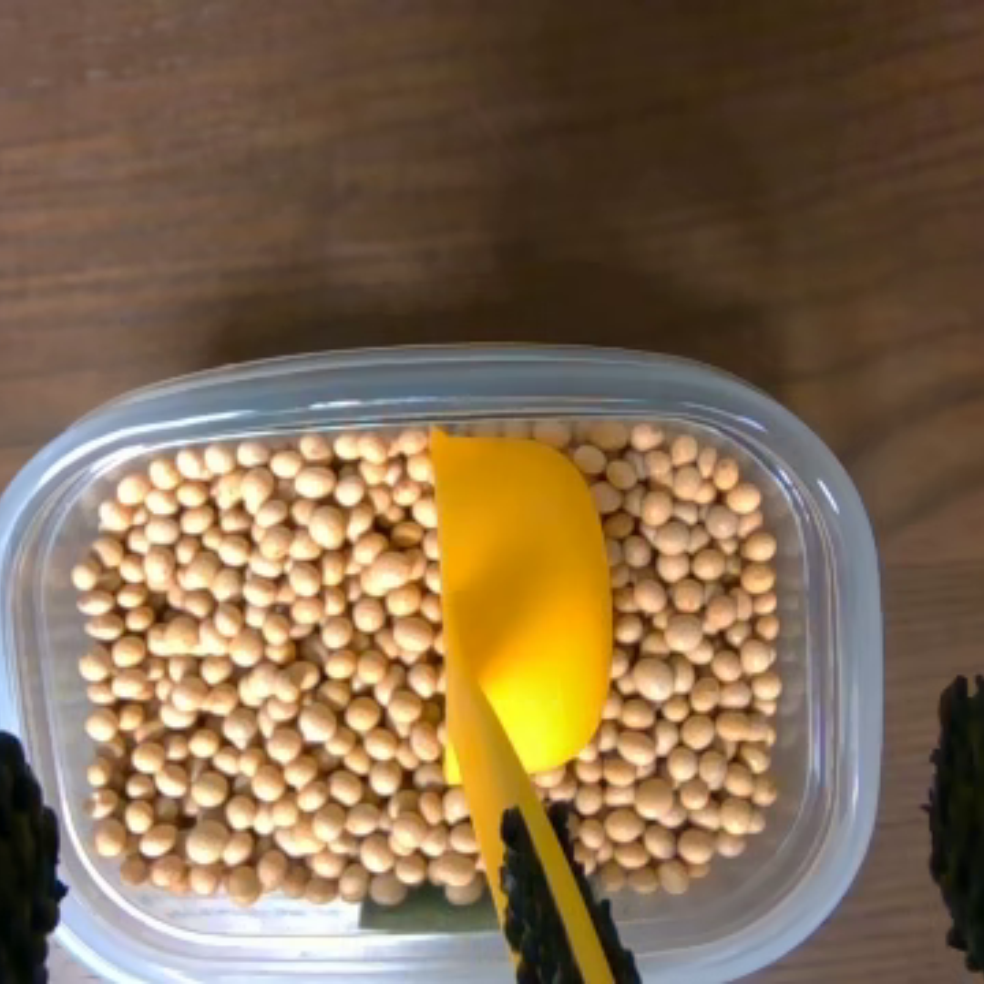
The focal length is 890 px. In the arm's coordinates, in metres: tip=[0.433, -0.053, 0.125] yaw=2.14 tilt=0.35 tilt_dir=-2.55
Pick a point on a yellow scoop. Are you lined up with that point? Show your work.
Yellow scoop: at (520, 534)
Where the gripper would land: (464, 692)
Gap right in the image ≈ 0.010 m
Gap up in the image ≈ 0.023 m
Image right, in the arm's axes = (cos(yaw), sin(yaw)) = (cos(2.14), sin(2.14)) = (-0.539, 0.842)
Image up, in the arm's axes = (-sin(yaw), cos(yaw)) = (-0.842, -0.539)
Move = gap right · image right + gap up · image up = 0.010 · (-0.539, 0.842) + 0.023 · (-0.842, -0.539) = (-0.025, -0.004) m
Goal = tip + move = (0.433, -0.053) + (-0.025, -0.004) = (0.408, -0.057) m
Distance to move = √((-0.025)² + (-0.004)²) = 0.025 m
Lined up (within 0.02 m)? 0.025 ≥ 0.02, so no
